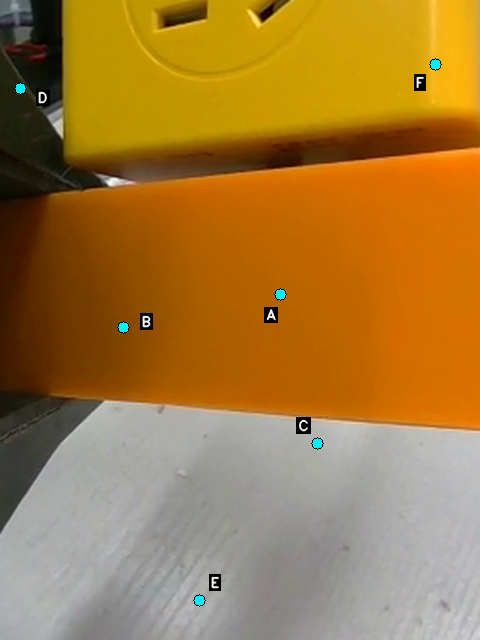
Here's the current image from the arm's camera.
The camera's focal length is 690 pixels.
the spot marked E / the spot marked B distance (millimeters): 133
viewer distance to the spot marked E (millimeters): 201
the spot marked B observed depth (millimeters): 96
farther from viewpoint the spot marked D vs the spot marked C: spot marked C
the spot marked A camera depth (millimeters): 87
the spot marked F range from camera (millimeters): 76
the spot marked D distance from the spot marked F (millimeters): 52
